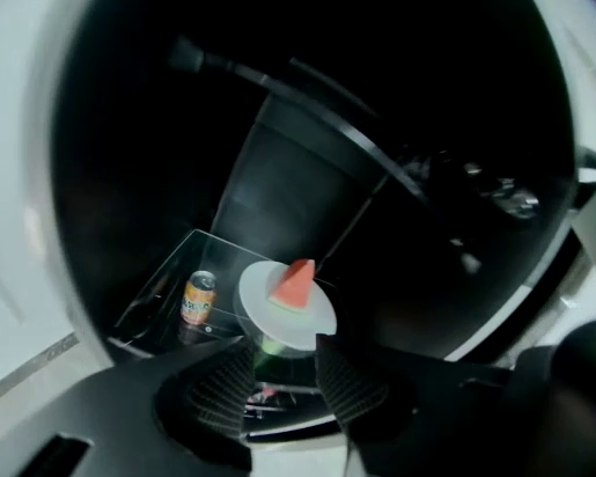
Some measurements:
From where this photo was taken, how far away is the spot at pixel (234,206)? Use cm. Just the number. 33.1
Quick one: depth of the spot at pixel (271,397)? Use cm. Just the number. 31.8
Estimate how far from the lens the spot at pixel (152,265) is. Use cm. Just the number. 15.6
